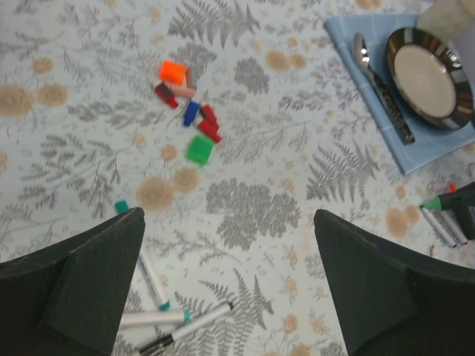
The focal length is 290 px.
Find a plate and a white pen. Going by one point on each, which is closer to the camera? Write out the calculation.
Plate: pixel (429, 77), depth ≈ 57.1 cm
White pen: pixel (439, 229), depth ≈ 47.4 cm
Compare the depths: 47.4 < 57.1
Answer: white pen
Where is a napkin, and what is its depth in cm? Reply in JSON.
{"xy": [434, 142], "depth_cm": 52.3}
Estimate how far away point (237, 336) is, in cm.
32.0
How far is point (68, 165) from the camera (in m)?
0.31
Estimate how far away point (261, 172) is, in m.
0.39
